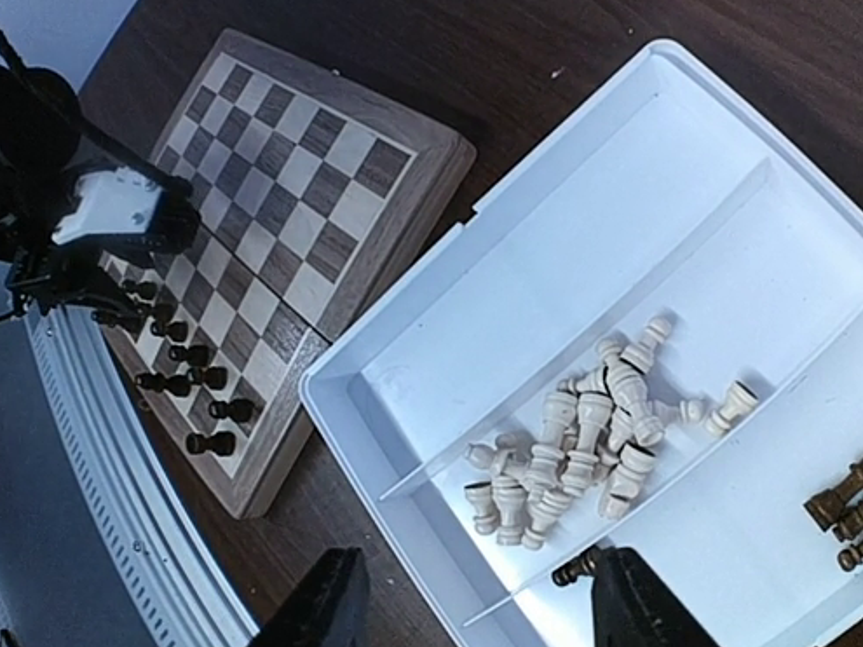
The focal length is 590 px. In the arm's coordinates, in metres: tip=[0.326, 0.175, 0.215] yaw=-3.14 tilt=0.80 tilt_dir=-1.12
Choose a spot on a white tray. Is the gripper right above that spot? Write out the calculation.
White tray: pixel (665, 199)
Going straight down, the gripper lands at: (643, 482)
Error right in the image ~ 0.020 m
Error up in the image ~ 0.140 m
Image right, in the arm's axes = (cos(yaw), sin(yaw)) = (cos(-3.14), sin(-3.14)) = (-1.000, -0.002)
Image up, in the arm's axes = (-sin(yaw), cos(yaw)) = (0.002, -1.000)
Move = error right * image right + error up * image up = 0.020 * (-1.000, -0.002) + 0.140 * (0.002, -1.000) = (-0.020, -0.140) m
Target = tip + move = (0.326, 0.175) + (-0.020, -0.140) = (0.306, 0.035) m
Length of the move = sqrt((-0.020)**2 + (-0.140)**2) = 0.141 m
Lined up (within 0.02 m)? 0.141 >= 0.02, so no
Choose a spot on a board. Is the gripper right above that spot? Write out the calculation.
Board: pixel (325, 182)
Going straight down, the gripper lands at: (643, 482)
Error right in the image ~ -0.182 m
Error up in the image ~ 0.183 m
Image right, in the arm's axes = (cos(yaw), sin(yaw)) = (cos(-3.14), sin(-3.14)) = (-1.000, -0.002)
Image up, in the arm's axes = (-sin(yaw), cos(yaw)) = (0.002, -1.000)
Move = error right * image right + error up * image up = -0.182 * (-1.000, -0.002) + 0.183 * (0.002, -1.000) = (0.182, -0.183) m
Target = tip + move = (0.326, 0.175) + (0.182, -0.183) = (0.508, -0.008) m
Length of the move = sqrt(0.182**2 + (-0.183)**2) = 0.258 m
Lined up (within 0.02 m)? 0.258 >= 0.02, so no
